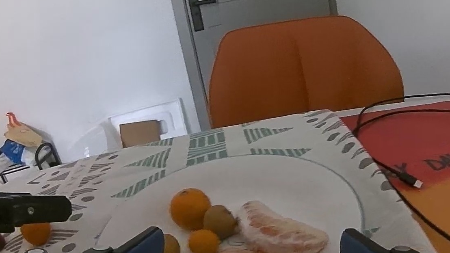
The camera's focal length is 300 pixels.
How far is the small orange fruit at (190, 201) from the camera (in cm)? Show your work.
Actual span: about 3.7 cm
Edges: (181, 227), (196, 188)
Span in the image = sqrt((196 - 181)^2 + (227 - 188)^2) = 42 px
Distance = focal length * actual span / span in the image = 300 * 3.7 / 42 = 26.4 cm
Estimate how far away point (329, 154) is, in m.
0.35
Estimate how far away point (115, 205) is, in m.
0.34
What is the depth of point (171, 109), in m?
1.69
